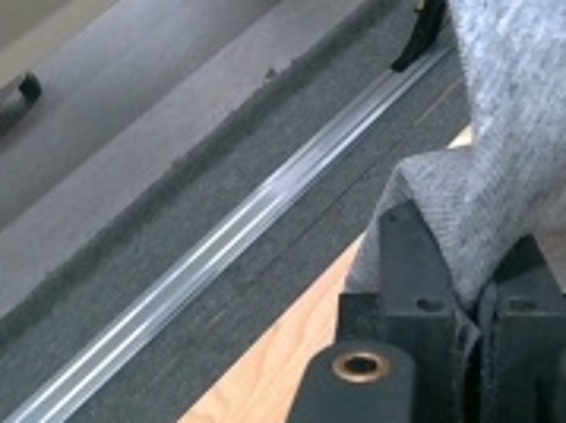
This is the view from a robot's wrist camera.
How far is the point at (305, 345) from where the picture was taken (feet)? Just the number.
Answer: 1.5
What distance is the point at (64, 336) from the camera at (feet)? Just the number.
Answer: 4.3
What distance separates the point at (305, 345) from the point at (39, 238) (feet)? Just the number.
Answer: 3.7
